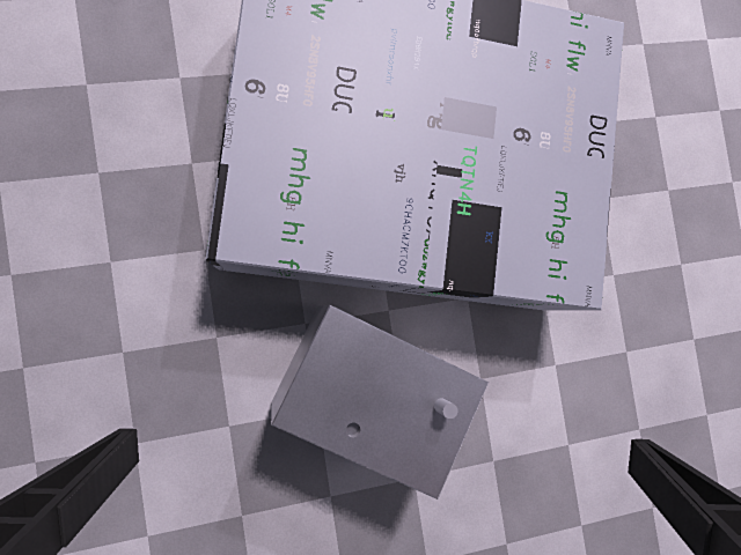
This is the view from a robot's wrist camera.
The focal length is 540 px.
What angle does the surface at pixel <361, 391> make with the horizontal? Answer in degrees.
0 degrees.

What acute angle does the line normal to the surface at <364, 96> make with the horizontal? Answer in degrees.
90 degrees.

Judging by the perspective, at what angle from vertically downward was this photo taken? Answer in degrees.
11 degrees.

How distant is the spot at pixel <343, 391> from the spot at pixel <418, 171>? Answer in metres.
0.10 metres.

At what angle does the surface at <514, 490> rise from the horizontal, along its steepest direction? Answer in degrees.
0 degrees.

